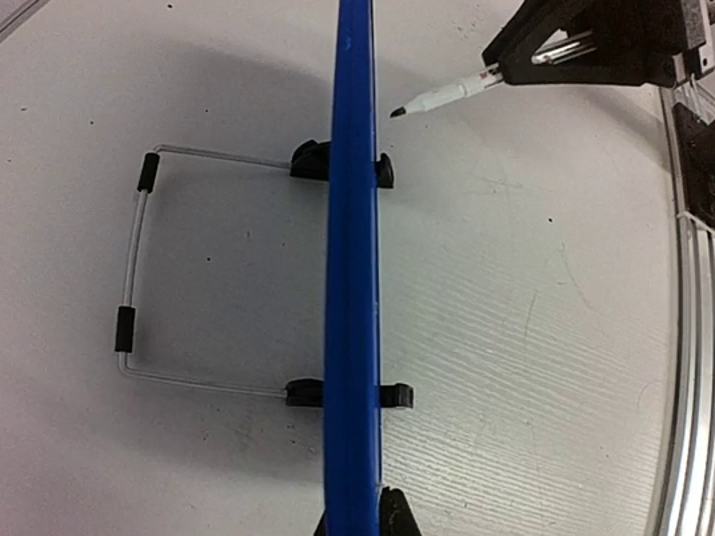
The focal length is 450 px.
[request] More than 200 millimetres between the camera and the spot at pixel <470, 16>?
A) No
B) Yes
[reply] B) Yes
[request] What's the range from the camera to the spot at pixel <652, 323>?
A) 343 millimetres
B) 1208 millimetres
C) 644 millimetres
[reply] A) 343 millimetres
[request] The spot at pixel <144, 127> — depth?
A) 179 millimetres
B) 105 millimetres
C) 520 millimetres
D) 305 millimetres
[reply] D) 305 millimetres
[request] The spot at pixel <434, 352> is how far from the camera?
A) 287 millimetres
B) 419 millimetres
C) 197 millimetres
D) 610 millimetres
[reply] A) 287 millimetres
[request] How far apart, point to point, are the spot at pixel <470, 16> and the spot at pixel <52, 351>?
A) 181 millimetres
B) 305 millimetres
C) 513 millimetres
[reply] C) 513 millimetres
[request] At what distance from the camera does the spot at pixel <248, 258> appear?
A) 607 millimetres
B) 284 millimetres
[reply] B) 284 millimetres
